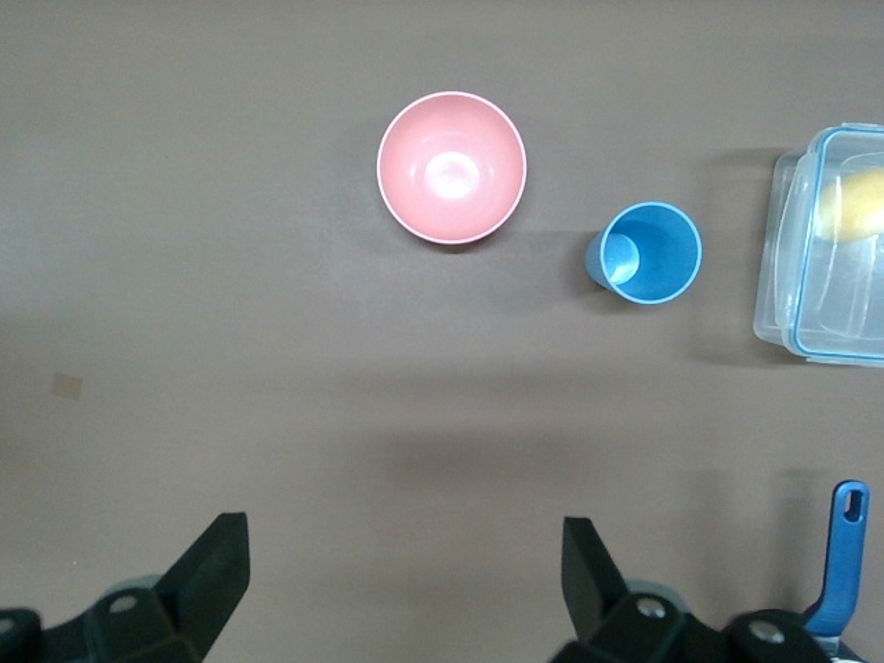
jaw alignment to the bowl at (452, 165): 2 cm right / 18 cm up
distance from camera to the bowl at (452, 165): 52 cm
